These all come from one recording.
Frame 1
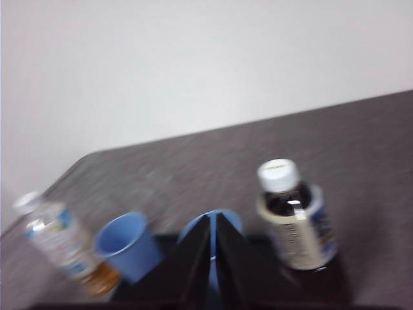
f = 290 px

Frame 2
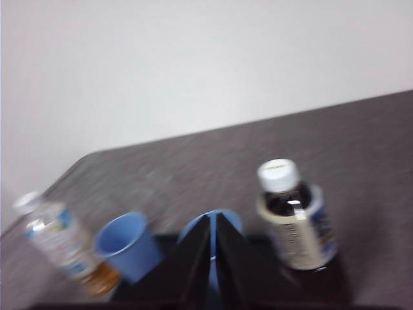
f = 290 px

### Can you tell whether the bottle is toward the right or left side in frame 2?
left

